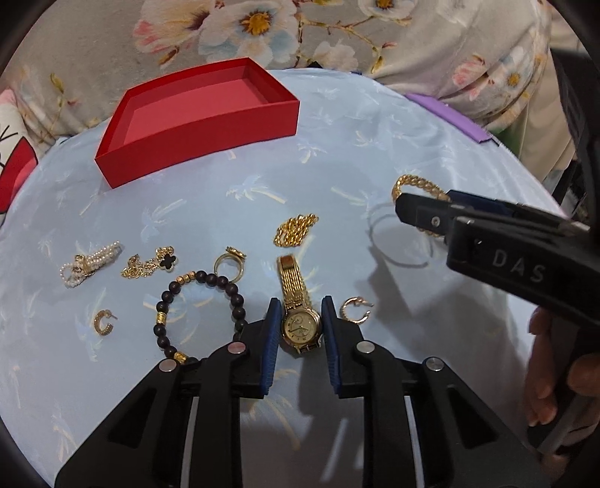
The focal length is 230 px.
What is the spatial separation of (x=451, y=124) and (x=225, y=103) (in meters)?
0.51

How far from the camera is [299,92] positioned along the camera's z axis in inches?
13.99

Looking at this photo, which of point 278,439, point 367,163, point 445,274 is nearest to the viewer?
point 278,439

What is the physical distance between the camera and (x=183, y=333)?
0.386 feet

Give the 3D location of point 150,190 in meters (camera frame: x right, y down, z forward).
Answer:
(-0.152, -0.054, 0.195)

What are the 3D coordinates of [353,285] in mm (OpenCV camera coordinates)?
(35, 27, 146)

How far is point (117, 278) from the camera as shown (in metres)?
0.13

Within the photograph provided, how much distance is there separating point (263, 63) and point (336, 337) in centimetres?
57.5

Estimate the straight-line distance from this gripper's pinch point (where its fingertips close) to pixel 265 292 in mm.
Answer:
24

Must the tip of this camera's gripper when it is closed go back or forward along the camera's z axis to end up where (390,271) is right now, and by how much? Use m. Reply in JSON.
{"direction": "forward", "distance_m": 0.025}

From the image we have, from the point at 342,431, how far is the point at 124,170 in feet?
0.97

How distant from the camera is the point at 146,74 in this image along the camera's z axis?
0.32 metres

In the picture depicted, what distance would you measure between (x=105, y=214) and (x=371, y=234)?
257 millimetres

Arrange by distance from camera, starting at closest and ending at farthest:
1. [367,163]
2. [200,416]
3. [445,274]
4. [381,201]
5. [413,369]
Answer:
[200,416]
[413,369]
[445,274]
[381,201]
[367,163]

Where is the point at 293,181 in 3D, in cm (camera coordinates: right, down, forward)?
(-0.6, -5.8, 21.0)

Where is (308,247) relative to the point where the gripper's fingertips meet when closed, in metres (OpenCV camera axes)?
(0.006, -0.032, 0.033)

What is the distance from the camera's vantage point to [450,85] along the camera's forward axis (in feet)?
1.56

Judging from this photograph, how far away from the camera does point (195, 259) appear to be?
0.15 meters

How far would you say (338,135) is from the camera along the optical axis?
0.917 feet

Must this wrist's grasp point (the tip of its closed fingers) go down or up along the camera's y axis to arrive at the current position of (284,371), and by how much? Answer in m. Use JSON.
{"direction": "down", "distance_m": 0.034}

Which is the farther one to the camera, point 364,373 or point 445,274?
point 445,274

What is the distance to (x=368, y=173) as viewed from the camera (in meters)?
0.23

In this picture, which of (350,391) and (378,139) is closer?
(350,391)

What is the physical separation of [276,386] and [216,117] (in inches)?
9.40

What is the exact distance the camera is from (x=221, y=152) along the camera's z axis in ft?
0.78

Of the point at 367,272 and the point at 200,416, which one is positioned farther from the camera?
the point at 367,272

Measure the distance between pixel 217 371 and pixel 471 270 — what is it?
3.62 inches
